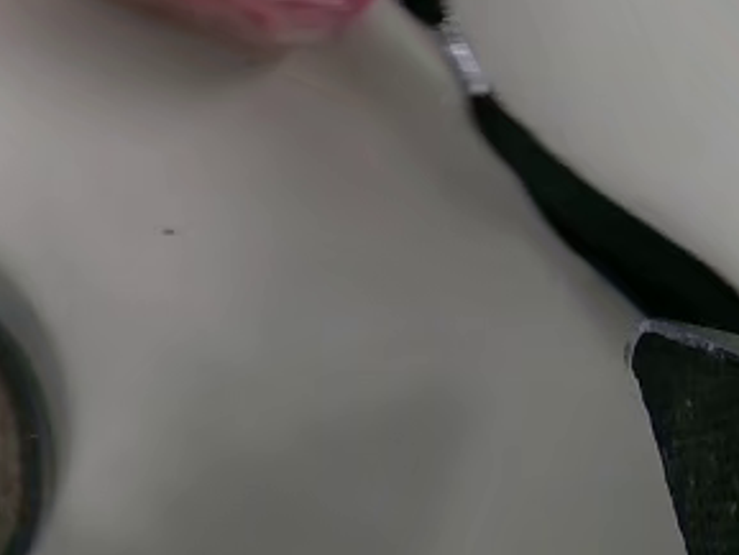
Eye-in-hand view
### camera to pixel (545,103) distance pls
0.12 m

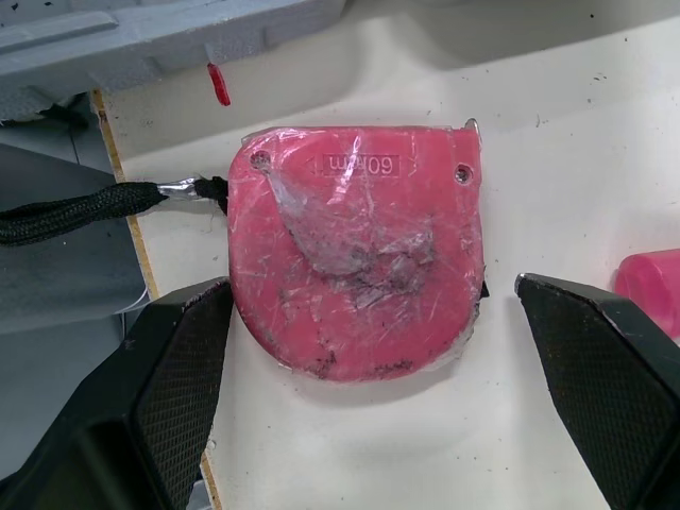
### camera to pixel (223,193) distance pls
0.10 m

